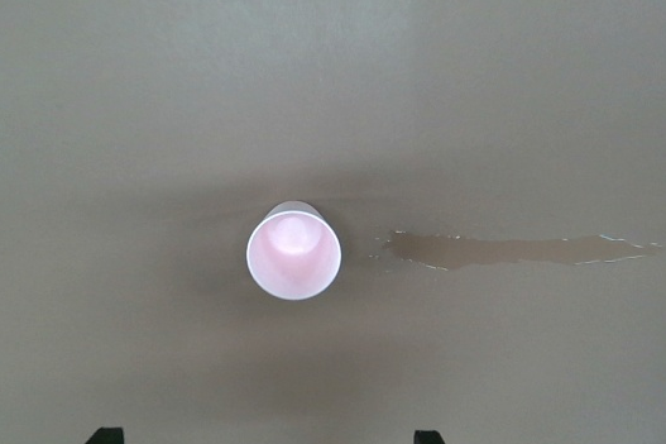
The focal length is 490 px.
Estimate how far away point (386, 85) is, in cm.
43.2
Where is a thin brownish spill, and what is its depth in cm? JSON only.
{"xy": [434, 251], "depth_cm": 48.5}
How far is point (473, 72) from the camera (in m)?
0.43
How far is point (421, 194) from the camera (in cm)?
46.6
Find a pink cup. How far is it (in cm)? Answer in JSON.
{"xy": [293, 247], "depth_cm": 47.3}
